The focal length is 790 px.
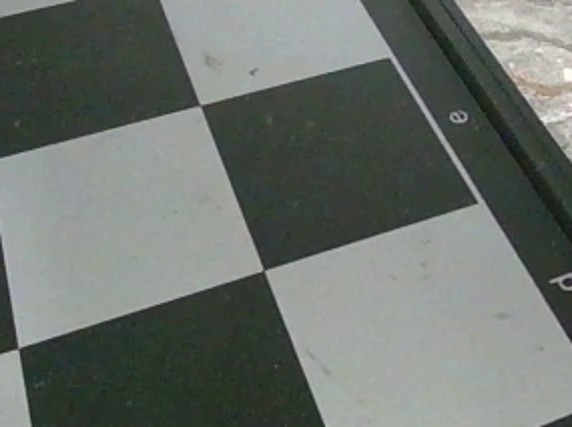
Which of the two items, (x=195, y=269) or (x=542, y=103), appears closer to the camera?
(x=195, y=269)

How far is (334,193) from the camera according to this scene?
0.139m

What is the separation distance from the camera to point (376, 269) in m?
0.130

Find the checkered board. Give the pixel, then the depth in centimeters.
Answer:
(101, 213), 13.8 centimeters

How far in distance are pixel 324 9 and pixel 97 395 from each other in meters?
0.093

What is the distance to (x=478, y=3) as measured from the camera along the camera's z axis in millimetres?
228

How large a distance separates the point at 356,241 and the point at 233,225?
0.069 feet

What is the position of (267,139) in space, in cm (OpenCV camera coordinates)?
(-0.3, -1.4, 14.7)

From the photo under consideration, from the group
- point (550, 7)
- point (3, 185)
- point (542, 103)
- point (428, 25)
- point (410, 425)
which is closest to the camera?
point (410, 425)

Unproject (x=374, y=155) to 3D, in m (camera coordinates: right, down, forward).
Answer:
(0.016, -0.011, 0.143)

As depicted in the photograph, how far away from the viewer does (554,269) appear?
0.128m

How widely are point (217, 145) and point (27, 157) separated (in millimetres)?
35

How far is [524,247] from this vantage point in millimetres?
131

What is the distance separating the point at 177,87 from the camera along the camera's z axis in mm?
155

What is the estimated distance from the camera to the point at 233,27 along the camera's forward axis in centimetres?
16.5

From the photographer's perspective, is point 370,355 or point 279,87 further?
point 279,87

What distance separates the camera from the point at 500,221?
0.134m
